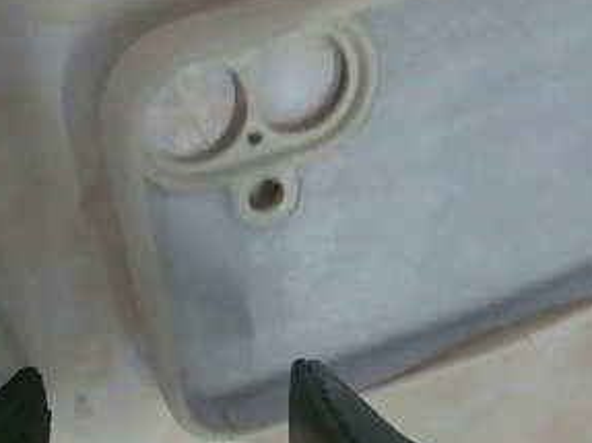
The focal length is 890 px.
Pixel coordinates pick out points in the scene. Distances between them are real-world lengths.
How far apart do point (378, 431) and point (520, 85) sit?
0.077 metres

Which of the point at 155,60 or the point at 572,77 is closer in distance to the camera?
the point at 155,60

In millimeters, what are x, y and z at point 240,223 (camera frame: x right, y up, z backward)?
(-10, 0, -152)

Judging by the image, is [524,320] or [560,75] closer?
[560,75]

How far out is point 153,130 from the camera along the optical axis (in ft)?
0.450

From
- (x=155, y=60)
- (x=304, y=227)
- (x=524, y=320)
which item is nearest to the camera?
(x=155, y=60)

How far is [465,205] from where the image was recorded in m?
0.173

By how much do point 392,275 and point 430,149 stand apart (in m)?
0.025

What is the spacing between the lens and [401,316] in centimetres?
17.8

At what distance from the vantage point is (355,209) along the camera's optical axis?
162 mm

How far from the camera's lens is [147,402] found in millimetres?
159

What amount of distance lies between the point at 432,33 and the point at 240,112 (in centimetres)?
3.5

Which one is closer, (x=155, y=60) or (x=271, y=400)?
(x=155, y=60)

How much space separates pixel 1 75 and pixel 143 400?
0.066 m

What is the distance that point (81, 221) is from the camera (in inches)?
5.43

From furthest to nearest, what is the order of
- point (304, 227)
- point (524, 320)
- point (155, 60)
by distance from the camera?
1. point (524, 320)
2. point (304, 227)
3. point (155, 60)

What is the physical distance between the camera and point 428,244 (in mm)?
173

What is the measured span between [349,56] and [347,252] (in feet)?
0.120

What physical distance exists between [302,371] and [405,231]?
0.034 m

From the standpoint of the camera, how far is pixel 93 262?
0.466 feet

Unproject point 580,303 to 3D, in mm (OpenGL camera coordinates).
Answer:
(60, -18, -200)

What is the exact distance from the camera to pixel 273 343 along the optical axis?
6.55 inches

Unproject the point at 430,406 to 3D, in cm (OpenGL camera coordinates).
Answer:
(2.8, -4.0, -19.4)
